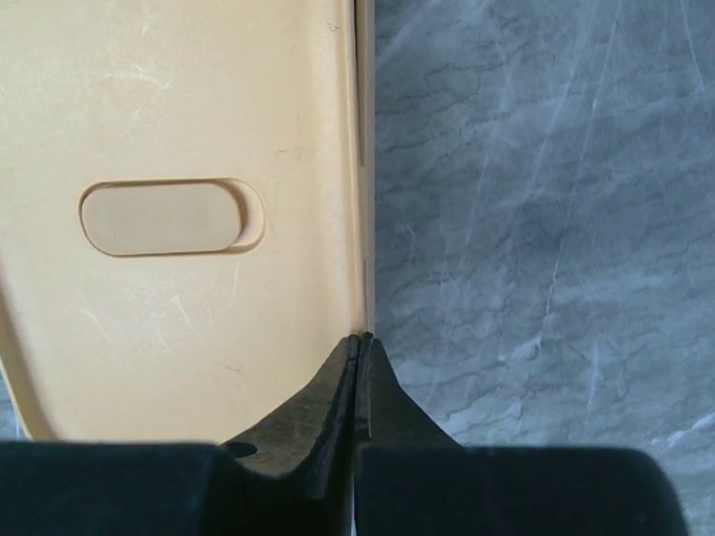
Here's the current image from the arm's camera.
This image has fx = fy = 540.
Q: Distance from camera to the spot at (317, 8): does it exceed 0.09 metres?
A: Yes
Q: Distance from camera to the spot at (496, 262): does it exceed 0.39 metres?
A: No
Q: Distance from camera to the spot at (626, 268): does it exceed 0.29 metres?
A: No
